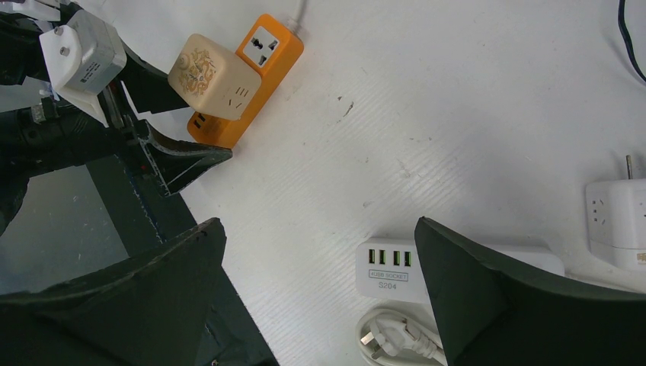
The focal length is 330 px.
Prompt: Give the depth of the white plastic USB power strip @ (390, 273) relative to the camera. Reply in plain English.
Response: The distance between the lens and the white plastic USB power strip @ (390, 273) is 284 millimetres.

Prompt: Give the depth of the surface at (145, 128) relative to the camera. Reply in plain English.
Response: The distance between the lens and the surface at (145, 128) is 270 millimetres.

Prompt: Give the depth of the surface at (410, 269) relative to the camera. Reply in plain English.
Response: The distance between the lens and the surface at (410, 269) is 279 millimetres.

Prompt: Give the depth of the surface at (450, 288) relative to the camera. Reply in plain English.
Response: The distance between the lens and the surface at (450, 288) is 111 millimetres.

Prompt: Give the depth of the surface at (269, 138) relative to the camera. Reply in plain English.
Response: The distance between the lens and the surface at (269, 138) is 370 millimetres.

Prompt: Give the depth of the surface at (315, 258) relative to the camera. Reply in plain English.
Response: The distance between the lens and the surface at (315, 258) is 344 millimetres.

